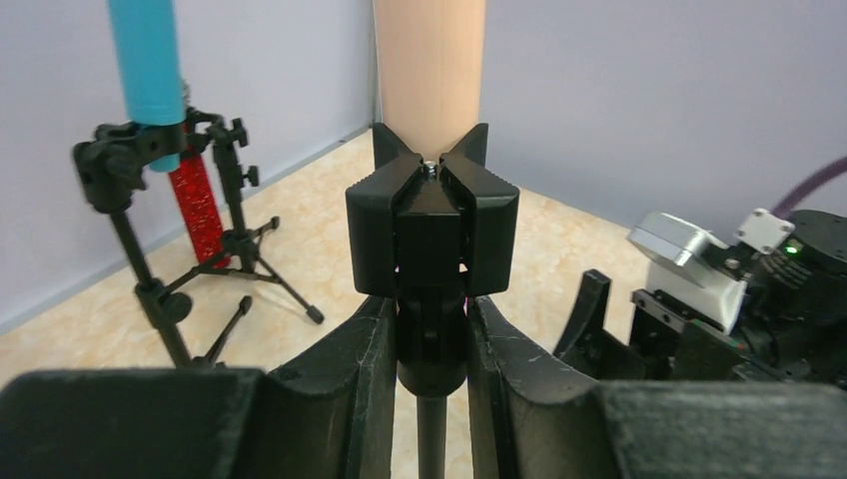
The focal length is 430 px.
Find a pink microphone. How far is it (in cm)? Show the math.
Position in the image: (429, 70)
Edges: (378, 79), (480, 79)
Size in pixels = 480 − 378 = 102 px
Physical size ≈ 3.2 cm
Depth = focal length × physical size / size in pixels = 430 × 3.2 / 102 = 13.5 cm
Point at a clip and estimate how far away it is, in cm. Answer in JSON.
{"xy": [431, 225], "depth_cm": 9.9}
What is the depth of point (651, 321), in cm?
30.3
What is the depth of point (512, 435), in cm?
6.0
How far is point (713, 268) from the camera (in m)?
0.251
